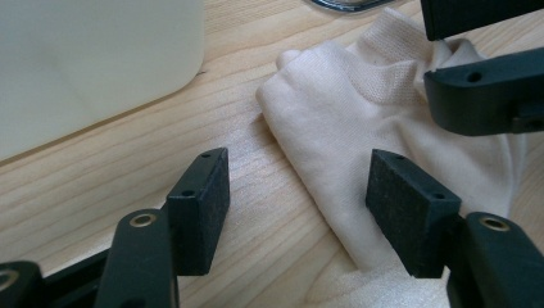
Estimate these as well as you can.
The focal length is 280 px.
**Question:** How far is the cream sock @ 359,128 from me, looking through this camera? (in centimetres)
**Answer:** 10.0 cm

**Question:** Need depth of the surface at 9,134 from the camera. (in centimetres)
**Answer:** 8.9 cm

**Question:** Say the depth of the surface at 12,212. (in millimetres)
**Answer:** 94 mm

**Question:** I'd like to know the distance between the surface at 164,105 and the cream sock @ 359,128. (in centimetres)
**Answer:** 8.3 cm

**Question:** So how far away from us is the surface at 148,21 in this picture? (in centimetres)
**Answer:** 8.6 cm

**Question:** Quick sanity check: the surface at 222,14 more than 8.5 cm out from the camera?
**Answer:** yep

